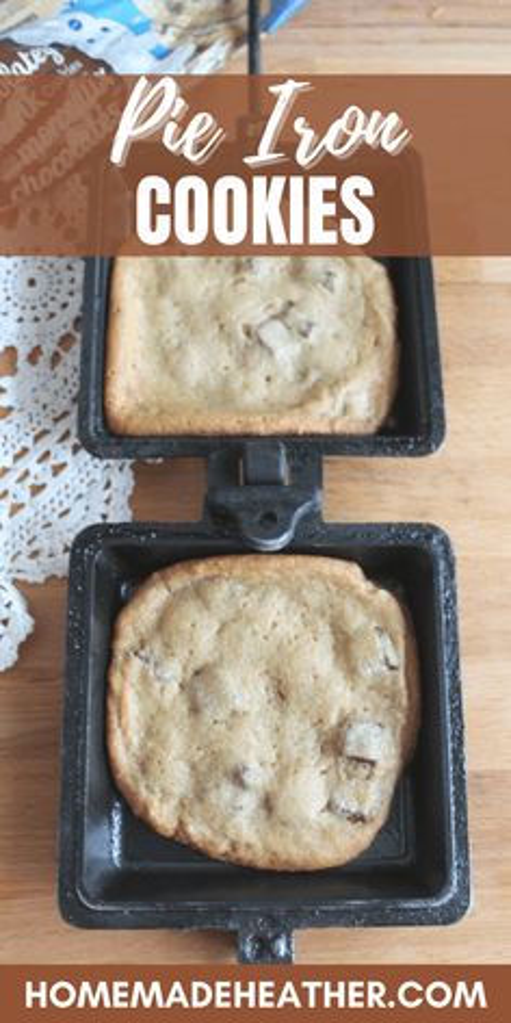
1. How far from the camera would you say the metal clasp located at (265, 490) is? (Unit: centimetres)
In camera coordinates, the metal clasp located at (265, 490) has a depth of 57.5 centimetres.
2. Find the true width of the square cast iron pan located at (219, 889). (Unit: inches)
To fit around the square cast iron pan located at (219, 889), the fingers should spread 4.2 inches.
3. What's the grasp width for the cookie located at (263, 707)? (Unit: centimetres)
The true width of the cookie located at (263, 707) is 9.0 centimetres.
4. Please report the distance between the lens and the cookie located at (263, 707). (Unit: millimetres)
From the viewpoint of this photo, the cookie located at (263, 707) is 581 millimetres away.
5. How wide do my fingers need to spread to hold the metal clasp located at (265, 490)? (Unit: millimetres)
Width-wise, the metal clasp located at (265, 490) comes in at 31 millimetres.
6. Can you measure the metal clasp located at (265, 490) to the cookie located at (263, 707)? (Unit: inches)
The actual distance between the metal clasp located at (265, 490) and the cookie located at (263, 707) is close to 2.4 inches.
